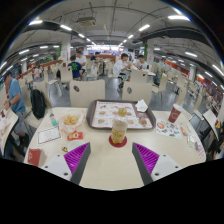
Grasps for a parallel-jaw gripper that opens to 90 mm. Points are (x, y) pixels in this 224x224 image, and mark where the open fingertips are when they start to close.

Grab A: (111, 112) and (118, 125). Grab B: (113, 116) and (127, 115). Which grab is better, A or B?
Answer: B

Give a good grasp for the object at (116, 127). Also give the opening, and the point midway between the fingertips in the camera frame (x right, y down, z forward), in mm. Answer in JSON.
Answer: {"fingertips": [[111, 119], [129, 114]], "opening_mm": 79, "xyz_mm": [32, 19, 326]}

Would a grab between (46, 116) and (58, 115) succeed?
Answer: Yes

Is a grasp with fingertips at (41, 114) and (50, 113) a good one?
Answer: No

